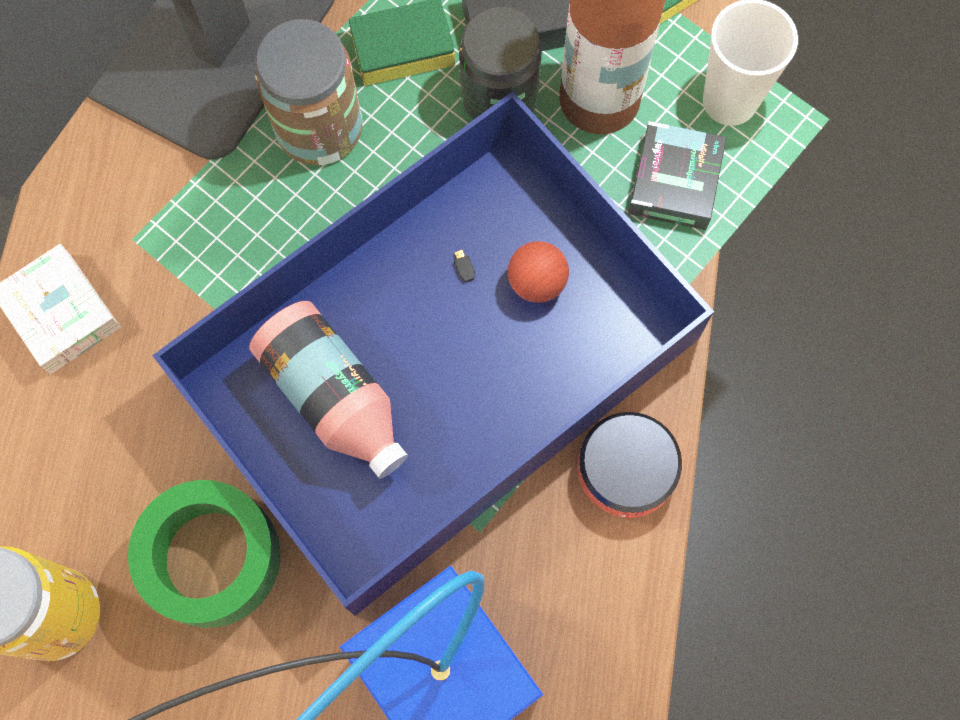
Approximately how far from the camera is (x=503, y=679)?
35.68 inches

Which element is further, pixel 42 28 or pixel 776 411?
pixel 776 411

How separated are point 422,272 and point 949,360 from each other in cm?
102.9

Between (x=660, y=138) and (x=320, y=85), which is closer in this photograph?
(x=320, y=85)

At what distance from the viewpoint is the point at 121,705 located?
1.000 metres

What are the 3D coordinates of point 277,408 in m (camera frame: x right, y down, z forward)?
(-0.175, 0.042, 1.067)

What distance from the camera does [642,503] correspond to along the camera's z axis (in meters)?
1.009

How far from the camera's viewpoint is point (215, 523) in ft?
3.418

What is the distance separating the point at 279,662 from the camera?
1.009m

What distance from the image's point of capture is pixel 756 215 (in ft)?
6.166

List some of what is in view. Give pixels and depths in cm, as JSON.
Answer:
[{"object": "cup", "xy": [749, 48], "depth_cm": 110.9}, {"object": "bottle", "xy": [328, 386], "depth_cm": 100.4}]

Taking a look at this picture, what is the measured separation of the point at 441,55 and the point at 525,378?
313 mm

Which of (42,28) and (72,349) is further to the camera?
(72,349)

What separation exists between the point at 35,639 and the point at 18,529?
16.3 cm

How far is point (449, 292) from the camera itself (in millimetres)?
1096

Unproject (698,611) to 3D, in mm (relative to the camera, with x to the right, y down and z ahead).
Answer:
(303, 348, 1711)

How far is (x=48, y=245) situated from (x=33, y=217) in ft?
0.105

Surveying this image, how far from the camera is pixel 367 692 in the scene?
100.2 cm
